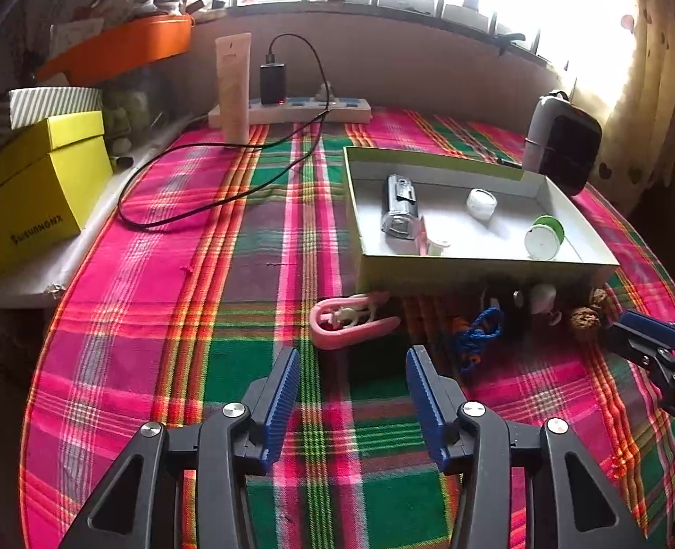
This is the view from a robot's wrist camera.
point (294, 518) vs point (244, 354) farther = point (244, 354)
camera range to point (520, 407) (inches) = 5.0
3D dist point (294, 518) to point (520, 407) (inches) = 5.2
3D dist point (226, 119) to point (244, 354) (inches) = 11.4
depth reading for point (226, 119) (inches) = 11.8
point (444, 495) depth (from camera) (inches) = 3.9
